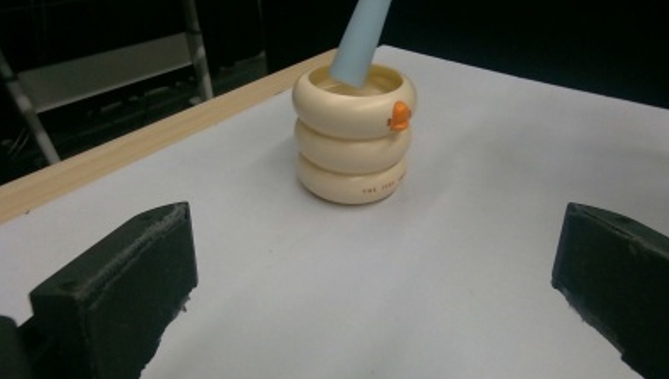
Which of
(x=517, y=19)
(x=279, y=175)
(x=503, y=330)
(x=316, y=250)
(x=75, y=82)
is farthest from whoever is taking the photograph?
(x=75, y=82)

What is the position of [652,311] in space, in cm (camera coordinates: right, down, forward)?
(5.8, 2.2, 6.5)

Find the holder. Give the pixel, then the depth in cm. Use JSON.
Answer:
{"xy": [355, 133], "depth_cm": 27.7}

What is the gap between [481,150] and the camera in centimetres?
41.1

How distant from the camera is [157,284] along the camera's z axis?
7.1cm

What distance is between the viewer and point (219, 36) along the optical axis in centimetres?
221.1

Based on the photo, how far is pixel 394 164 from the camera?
1.027ft

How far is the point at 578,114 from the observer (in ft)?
1.593

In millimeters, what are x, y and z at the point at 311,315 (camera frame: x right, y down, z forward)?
(-15, 83, 242)

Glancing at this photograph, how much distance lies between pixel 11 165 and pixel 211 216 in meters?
1.665

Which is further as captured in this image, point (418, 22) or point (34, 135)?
point (34, 135)

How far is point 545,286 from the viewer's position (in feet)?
0.865

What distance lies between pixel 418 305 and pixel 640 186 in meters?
0.287

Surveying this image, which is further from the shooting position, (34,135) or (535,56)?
(34,135)

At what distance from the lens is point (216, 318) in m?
0.238

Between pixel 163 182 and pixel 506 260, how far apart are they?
12.18 inches

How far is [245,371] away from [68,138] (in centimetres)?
190.6

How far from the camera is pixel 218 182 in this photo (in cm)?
35.3
